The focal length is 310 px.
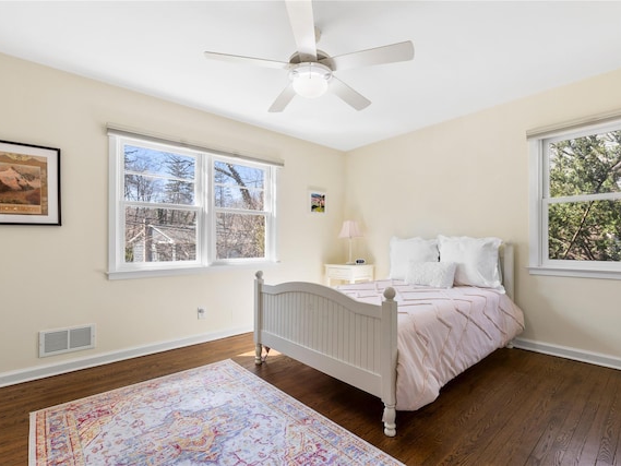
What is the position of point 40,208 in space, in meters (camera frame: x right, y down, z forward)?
(-2.09, -0.19, 2.50)

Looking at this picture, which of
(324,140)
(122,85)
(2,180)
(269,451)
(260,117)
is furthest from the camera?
(324,140)

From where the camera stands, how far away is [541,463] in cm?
149

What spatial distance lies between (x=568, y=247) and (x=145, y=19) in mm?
3811

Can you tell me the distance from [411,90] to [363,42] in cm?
88

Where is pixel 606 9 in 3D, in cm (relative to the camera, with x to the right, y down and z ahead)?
(177, -133, 182)

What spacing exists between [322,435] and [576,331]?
8.18 feet

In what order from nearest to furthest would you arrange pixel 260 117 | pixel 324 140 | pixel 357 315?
pixel 357 315 < pixel 260 117 < pixel 324 140

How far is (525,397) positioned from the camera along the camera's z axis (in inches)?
81.8

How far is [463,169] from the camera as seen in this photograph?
3.43 metres

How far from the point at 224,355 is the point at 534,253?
3074mm

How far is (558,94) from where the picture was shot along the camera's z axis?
280cm

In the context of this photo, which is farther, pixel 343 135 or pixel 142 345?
pixel 343 135

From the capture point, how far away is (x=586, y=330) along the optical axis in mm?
2634

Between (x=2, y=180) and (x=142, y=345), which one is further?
(x=142, y=345)

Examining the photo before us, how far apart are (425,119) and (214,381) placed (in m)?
3.35

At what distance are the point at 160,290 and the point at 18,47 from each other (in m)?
2.13

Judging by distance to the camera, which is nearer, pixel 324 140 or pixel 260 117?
pixel 260 117

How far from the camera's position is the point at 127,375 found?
2497 millimetres

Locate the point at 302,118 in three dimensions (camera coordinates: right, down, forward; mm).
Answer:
(-79, -1275, 3494)

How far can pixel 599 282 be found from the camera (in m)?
2.58

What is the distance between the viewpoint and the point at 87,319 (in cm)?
269

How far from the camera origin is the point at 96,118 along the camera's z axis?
108 inches
